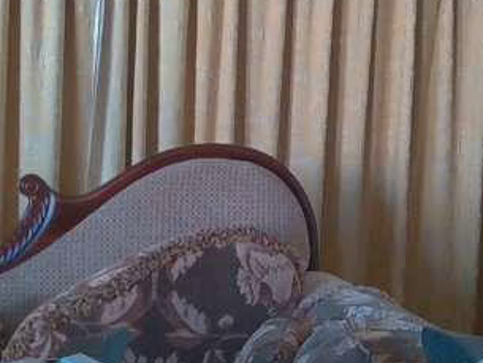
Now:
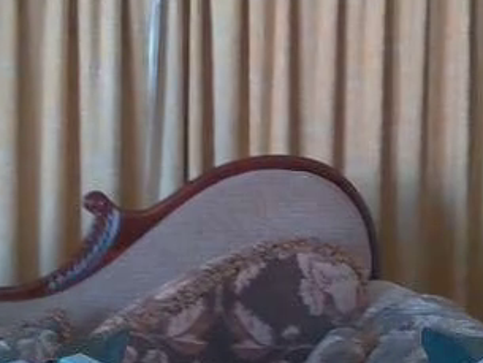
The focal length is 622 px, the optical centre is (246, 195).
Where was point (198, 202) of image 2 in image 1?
[138, 188]
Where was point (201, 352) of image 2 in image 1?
[135, 340]
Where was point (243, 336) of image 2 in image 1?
[177, 325]
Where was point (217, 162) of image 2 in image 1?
[160, 149]
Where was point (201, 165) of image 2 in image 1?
[144, 152]
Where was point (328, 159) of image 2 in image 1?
[272, 150]
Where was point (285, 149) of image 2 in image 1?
[229, 139]
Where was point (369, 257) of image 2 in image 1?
[308, 248]
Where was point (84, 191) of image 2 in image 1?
[21, 174]
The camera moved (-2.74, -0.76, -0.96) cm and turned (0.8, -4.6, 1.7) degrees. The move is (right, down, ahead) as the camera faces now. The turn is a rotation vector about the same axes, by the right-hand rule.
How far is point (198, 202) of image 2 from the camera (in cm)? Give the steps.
In image 1: (138, 188)
Lens distortion: small
With the camera's turn undone = (138, 188) rotated by (-0.8, 4.6, -1.7) degrees = (189, 199)
Disparity in x = 189 - 198 = -9 px, too small to triangulate
Estimated depth ~ 175.4 cm
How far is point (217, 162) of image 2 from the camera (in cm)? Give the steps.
In image 1: (160, 149)
Lens distortion: small
With the camera's turn undone = (160, 149) rotated by (-0.8, 4.6, -1.7) degrees = (209, 160)
Disparity in x = 209 - 217 = -8 px, too small to triangulate
Estimated depth ~ 232.0 cm
